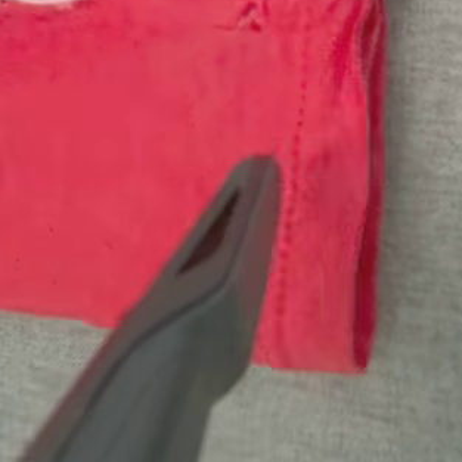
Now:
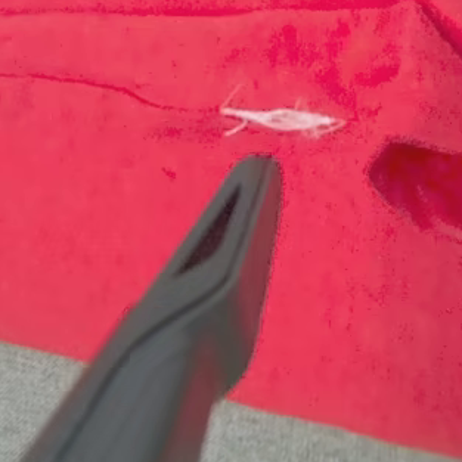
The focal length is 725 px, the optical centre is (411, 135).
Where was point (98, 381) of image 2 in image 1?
on the gripper
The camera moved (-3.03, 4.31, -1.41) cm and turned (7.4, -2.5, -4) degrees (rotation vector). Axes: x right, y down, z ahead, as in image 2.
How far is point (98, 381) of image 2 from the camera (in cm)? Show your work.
Match in image 1: it moves with the camera, so can't triangulate
Depth ≈ 7.0 cm
